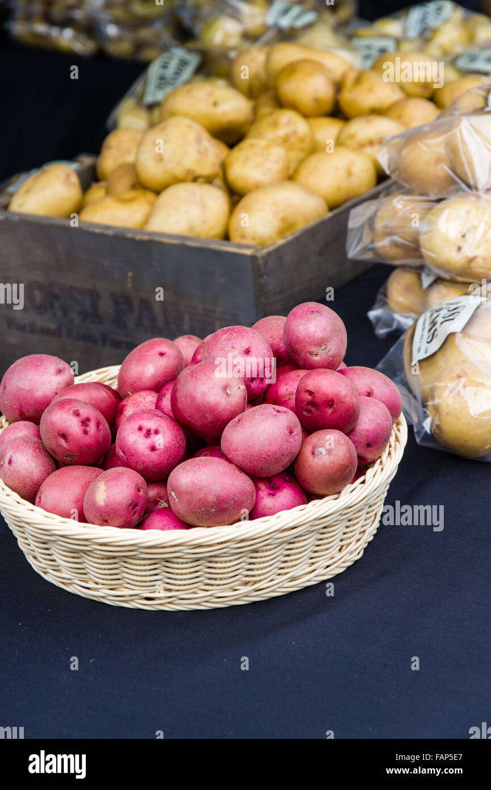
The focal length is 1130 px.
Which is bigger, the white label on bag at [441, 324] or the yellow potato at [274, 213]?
the yellow potato

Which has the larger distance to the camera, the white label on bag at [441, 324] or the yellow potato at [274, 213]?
the yellow potato

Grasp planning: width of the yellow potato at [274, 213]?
about 2.3 inches

